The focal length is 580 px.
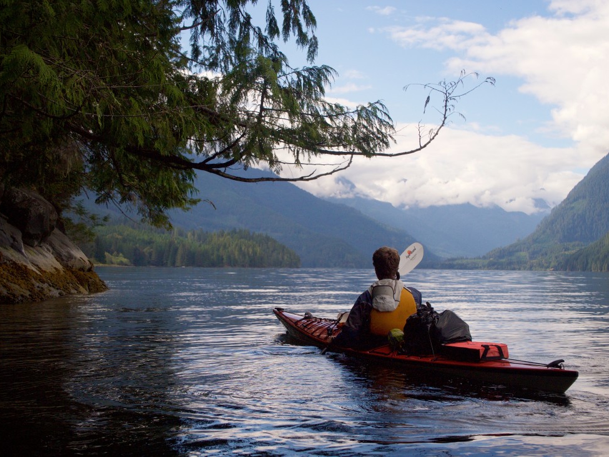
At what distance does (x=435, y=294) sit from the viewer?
154 ft

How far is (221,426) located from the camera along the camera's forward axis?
21.3 feet

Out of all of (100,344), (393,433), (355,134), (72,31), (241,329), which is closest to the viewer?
(72,31)

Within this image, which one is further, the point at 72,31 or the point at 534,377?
the point at 534,377

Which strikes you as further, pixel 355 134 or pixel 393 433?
pixel 355 134

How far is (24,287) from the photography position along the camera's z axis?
23.1 metres

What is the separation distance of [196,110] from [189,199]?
402cm

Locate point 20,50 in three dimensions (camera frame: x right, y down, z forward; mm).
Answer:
(-2297, -1439, 4695)

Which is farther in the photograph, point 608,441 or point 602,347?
point 602,347

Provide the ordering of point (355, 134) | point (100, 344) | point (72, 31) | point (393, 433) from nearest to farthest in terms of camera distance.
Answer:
point (72, 31) < point (393, 433) < point (355, 134) < point (100, 344)

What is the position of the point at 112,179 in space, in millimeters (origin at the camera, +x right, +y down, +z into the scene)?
(-3256, -827, 9871)

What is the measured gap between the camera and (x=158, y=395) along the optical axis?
808 cm

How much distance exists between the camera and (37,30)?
5167 millimetres

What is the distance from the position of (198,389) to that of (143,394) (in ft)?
2.62

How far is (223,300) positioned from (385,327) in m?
24.3

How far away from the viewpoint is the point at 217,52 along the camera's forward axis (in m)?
9.55

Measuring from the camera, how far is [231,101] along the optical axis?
714 centimetres

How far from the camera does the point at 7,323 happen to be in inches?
638

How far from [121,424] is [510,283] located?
254 ft

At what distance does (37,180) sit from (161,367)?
390cm

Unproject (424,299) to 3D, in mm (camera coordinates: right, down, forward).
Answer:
(8011, 4715, 38905)

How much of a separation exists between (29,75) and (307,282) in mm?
61815

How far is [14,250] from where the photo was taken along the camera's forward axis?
2327cm
